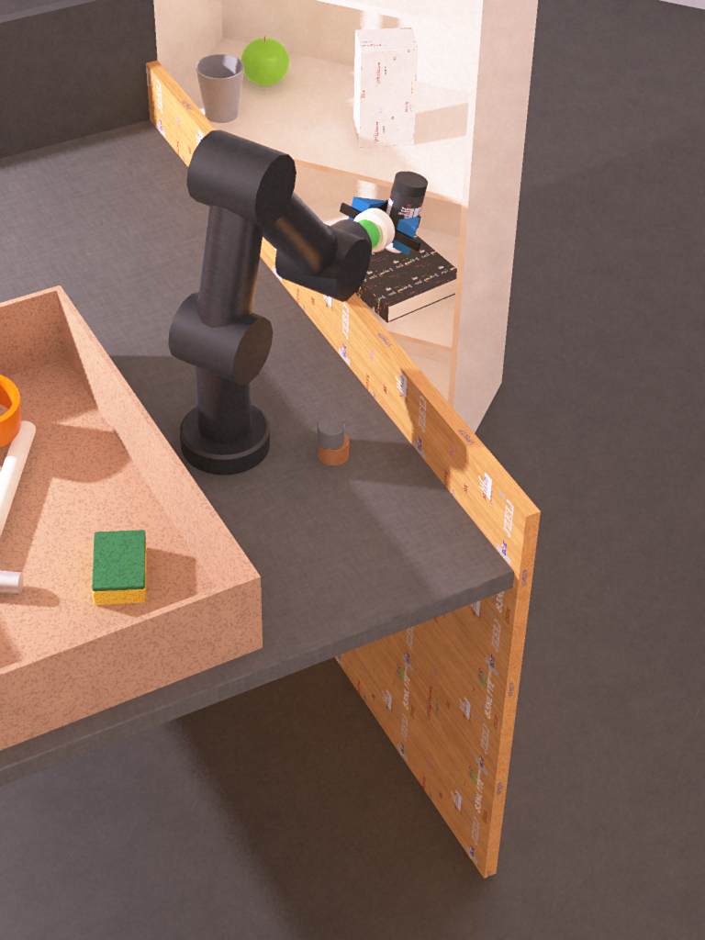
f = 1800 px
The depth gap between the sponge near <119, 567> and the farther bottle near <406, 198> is 0.38 m.
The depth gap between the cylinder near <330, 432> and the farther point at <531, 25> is 0.60 m.
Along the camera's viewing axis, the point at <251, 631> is 2.06 m out.
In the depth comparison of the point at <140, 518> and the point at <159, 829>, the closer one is the point at <140, 518>.
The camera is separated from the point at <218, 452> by 2.28 m.
